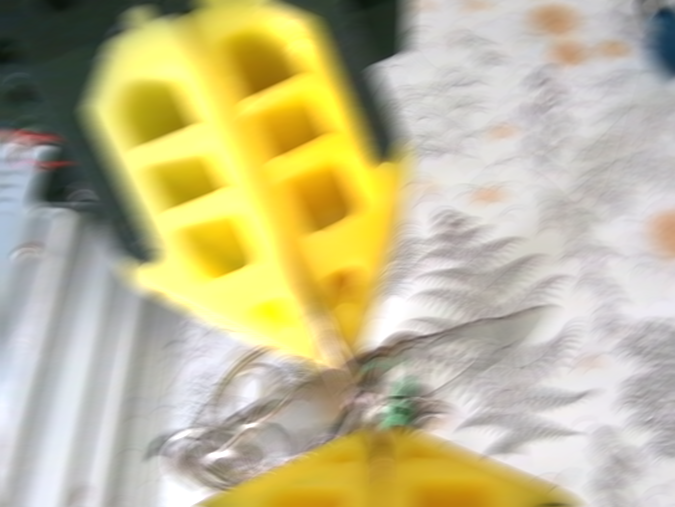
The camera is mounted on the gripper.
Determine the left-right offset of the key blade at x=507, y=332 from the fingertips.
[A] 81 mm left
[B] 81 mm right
B
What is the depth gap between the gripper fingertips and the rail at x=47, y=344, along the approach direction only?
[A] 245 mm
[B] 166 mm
B
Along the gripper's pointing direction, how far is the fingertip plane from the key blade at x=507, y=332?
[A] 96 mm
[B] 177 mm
B
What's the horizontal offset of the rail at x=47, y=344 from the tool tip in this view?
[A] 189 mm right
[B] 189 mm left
B
